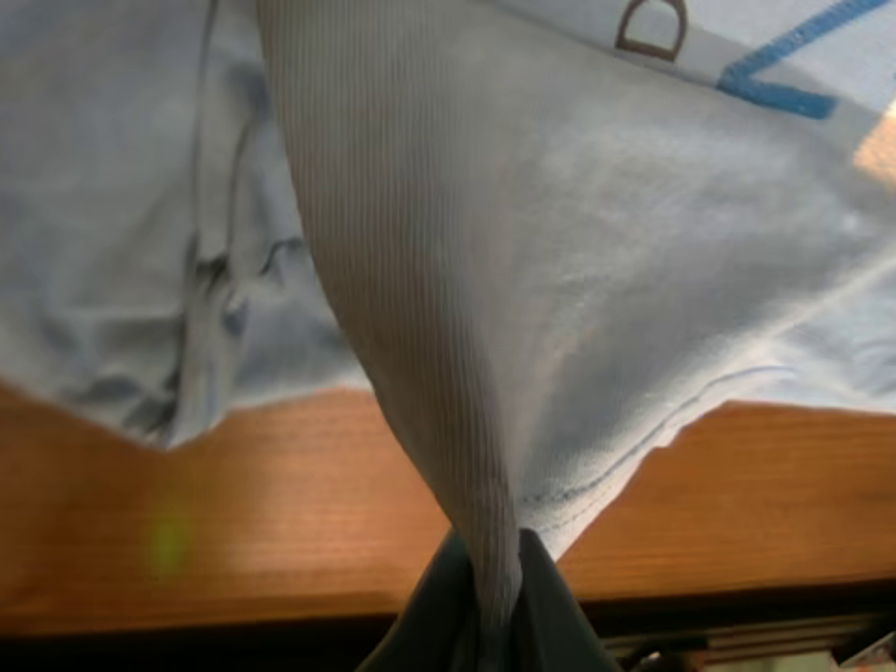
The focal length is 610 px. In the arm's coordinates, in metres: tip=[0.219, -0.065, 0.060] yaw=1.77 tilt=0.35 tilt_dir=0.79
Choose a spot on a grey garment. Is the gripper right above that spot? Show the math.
Grey garment: at (107, 264)
Where the gripper would land: (436, 284)
Gap right in the image ≈ -0.067 m
Gap up in the image ≈ 0.017 m
Image right, in the arm's axes = (cos(yaw), sin(yaw)) = (cos(1.77), sin(1.77)) = (-0.198, 0.980)
Image up, in the arm's axes = (-sin(yaw), cos(yaw)) = (-0.980, -0.198)
Move = gap right × image right + gap up × image up = -0.067 × (-0.198, 0.980) + 0.017 × (-0.980, -0.198) = (-0.003, -0.069) m
New position = tip + move = (0.219, -0.065) + (-0.003, -0.069) = (0.216, -0.134) m
Length of the move = √((-0.003)² + (-0.069)²) = 0.069 m
Lined up (within 0.02 m)? 0.069 ≥ 0.02, so no
